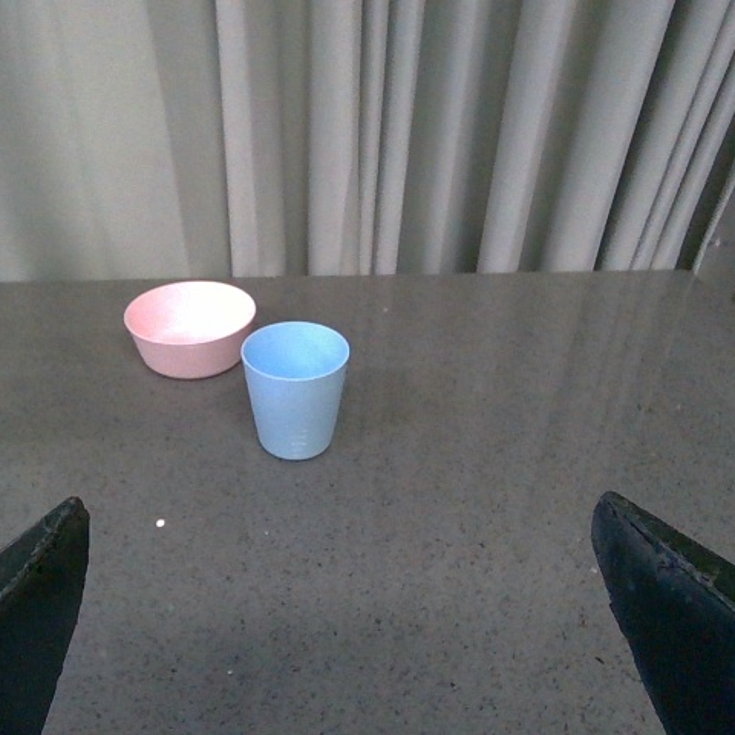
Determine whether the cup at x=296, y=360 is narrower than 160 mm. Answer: yep
